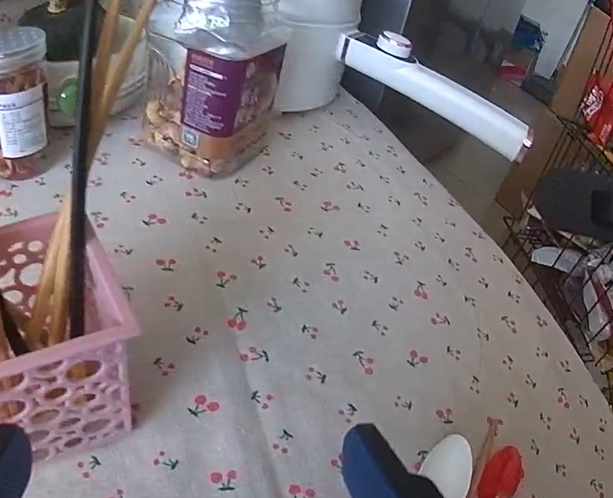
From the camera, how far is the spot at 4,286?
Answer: Depth: 0.181 m.
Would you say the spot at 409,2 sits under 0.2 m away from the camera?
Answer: No.
